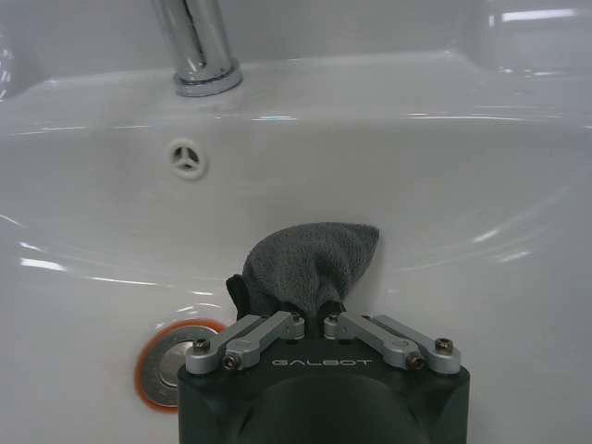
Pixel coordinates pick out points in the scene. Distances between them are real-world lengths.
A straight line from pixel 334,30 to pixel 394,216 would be 14.3 centimetres long.
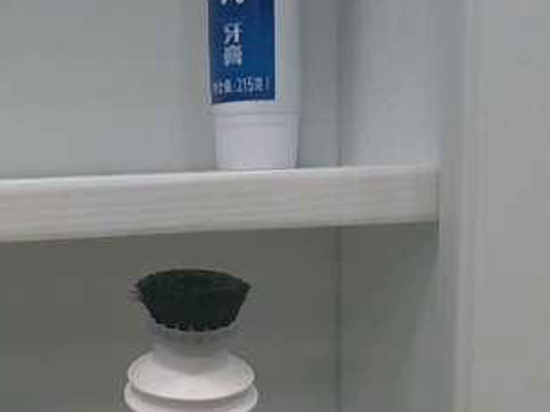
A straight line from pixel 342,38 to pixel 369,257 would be 9.1 centimetres long.
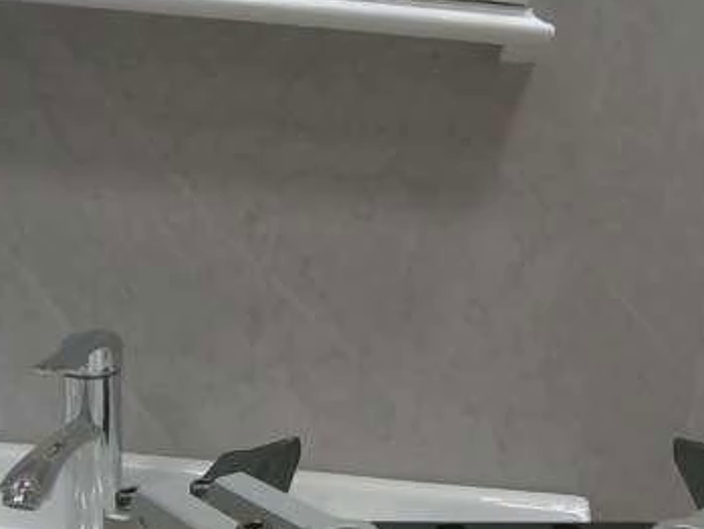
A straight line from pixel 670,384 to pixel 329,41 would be 40.9 centimetres long.
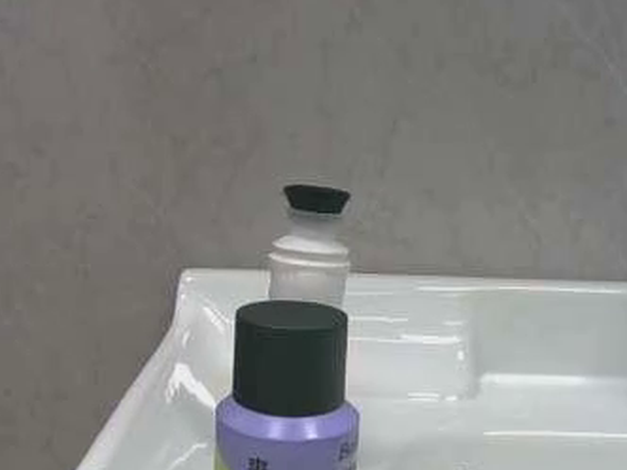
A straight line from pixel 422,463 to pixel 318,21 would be 31.4 centimetres long.
